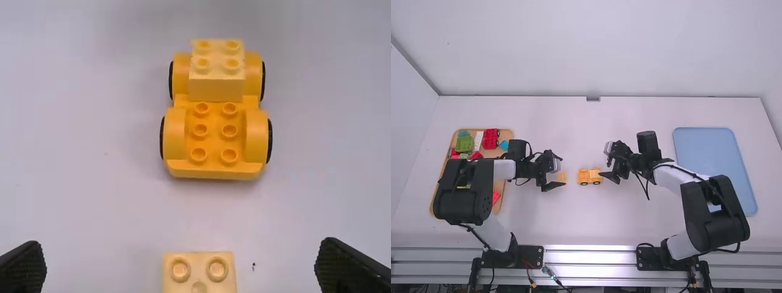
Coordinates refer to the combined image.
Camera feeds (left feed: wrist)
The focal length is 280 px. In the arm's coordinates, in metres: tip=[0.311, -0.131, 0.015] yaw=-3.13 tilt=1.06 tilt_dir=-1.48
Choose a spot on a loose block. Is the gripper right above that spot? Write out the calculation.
Loose block: at (200, 287)
Where the gripper would land: (192, 275)
Gap right in the image ~ 0.003 m
Gap up in the image ~ -0.005 m
Image right, in the arm's axes = (cos(yaw), sin(yaw)) = (cos(-3.13), sin(-3.13)) = (-1.000, -0.012)
Image up, in the arm's axes = (-sin(yaw), cos(yaw)) = (0.012, -1.000)
Move = gap right * image right + gap up * image up = 0.003 * (-1.000, -0.012) + (-0.005) * (0.012, -1.000) = (-0.003, 0.005) m
Target = tip + move = (0.311, -0.131) + (-0.003, 0.005) = (0.308, -0.126) m
Distance to move = sqrt((-0.003)**2 + 0.005**2) = 0.006 m
Lined up (within 0.02 m)? 0.006 < 0.02, so yes
